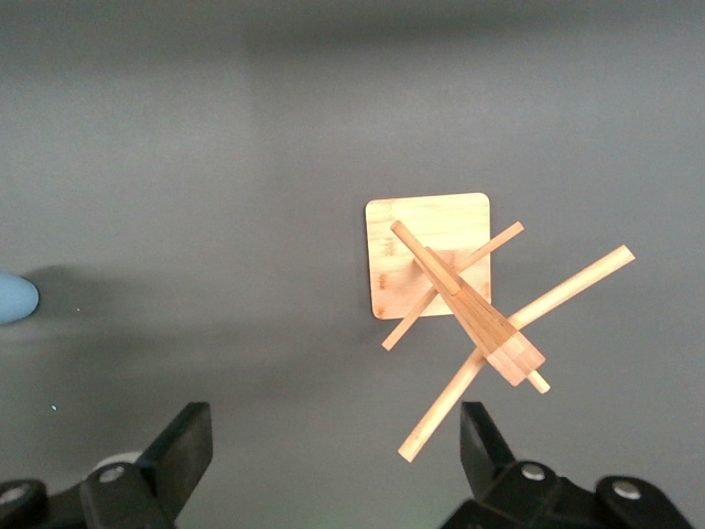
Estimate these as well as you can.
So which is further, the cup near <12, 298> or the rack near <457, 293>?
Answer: cup
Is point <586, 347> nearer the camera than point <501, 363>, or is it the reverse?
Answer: point <501, 363>
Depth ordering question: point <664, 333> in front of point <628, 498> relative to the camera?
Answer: no
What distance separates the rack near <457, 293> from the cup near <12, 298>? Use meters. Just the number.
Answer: 0.572
